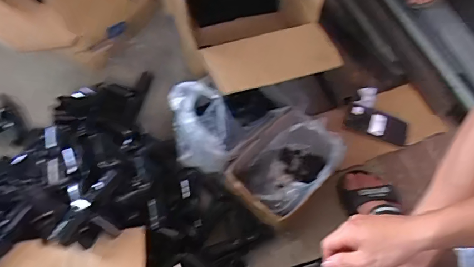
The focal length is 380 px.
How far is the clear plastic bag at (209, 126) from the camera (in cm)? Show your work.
Edge pixels: (205, 81), (205, 172)
Actual span ≈ 18.6 cm
Span in pixels = 172 - 81 = 91 px
Distance from the camera = focal length × actual span / span in pixels = 380 × 18.6 / 91 = 77.7 cm
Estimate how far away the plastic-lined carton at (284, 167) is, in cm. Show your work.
Edge pixels: (321, 121), (243, 203)
Actual span ≈ 22.6 cm
Span in pixels = √((321 - 243)² + (203 - 121)²) = 113 px
Distance from the camera = focal length × actual span / span in pixels = 380 × 22.6 / 113 = 76.0 cm
